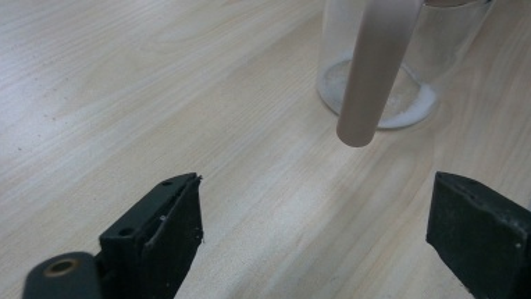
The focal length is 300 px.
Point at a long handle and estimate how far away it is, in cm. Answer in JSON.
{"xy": [388, 20], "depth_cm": 10.3}
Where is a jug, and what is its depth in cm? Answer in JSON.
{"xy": [370, 28], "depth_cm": 10.7}
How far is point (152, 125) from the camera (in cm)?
18.0
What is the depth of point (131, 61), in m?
0.214
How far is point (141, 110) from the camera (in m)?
0.187
